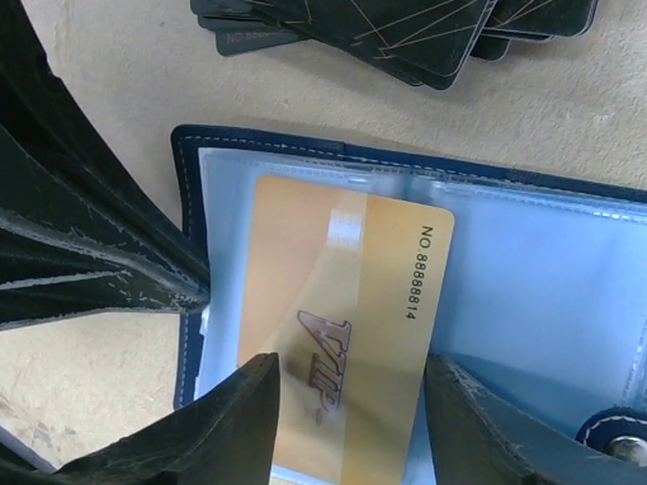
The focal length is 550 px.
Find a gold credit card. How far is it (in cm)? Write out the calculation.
Pixel: (348, 248)
Edge pixels: (302, 473), (357, 191)
Size in pixels = sqrt((357 - 302)^2 + (473 - 191)^2) = 287 px
Physical size ≈ 8.4 cm
Depth = focal length * physical size / size in pixels = 550 * 8.4 / 287 = 16.1 cm
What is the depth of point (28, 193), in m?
0.108
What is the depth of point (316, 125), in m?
0.162
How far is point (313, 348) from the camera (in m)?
0.156
